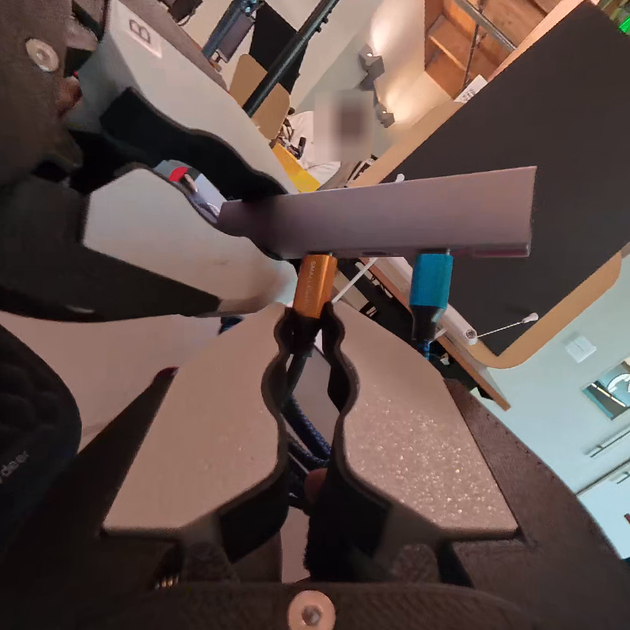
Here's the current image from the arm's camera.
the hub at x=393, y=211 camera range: 12.5 centimeters
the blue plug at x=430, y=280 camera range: 11.8 centimeters
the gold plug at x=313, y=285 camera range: 12.9 centimeters
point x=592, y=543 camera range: 6.1 centimeters
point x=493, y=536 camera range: 6.2 centimeters
